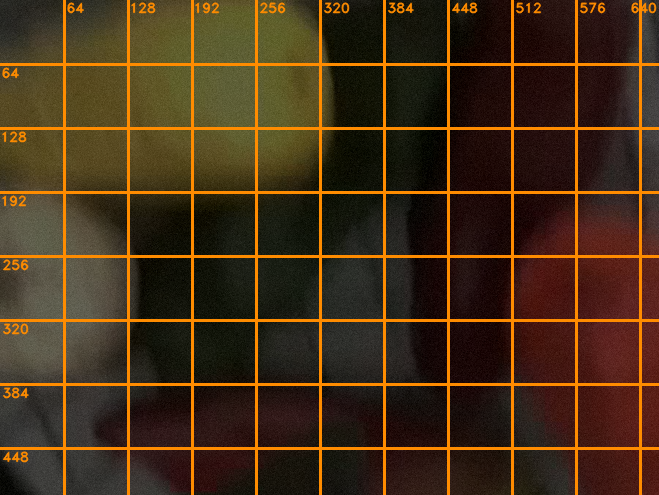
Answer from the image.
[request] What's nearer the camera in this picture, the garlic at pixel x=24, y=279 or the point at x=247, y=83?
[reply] The point at x=247, y=83.
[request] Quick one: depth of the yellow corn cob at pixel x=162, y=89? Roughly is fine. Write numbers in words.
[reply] Eighteen centimetres.
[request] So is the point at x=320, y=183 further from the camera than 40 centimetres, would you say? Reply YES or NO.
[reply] NO.
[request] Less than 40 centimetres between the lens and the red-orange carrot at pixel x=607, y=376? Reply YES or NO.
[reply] YES.
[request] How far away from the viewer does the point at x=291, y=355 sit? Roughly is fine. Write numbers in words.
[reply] Twenty-seven centimetres.
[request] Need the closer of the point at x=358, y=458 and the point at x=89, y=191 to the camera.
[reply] The point at x=358, y=458.
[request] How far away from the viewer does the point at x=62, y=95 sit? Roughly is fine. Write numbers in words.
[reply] Nineteen centimetres.
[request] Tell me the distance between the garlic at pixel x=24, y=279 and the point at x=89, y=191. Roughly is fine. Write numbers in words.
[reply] Two centimetres.
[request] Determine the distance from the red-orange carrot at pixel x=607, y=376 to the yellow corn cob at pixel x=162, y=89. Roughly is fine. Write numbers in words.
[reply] Ten centimetres.
